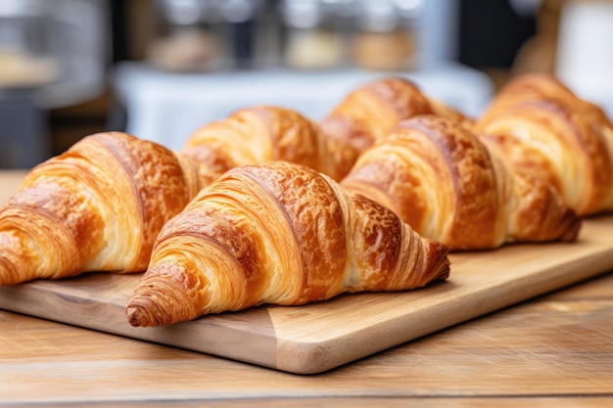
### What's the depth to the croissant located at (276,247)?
0.635 m.

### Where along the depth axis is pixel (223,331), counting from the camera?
0.617 m.

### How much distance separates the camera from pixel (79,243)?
0.659 m.

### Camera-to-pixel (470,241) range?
0.712 m.

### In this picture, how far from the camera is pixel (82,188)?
0.667 m.

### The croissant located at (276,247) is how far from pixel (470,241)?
0.124 m.

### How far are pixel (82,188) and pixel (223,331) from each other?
0.108 m.

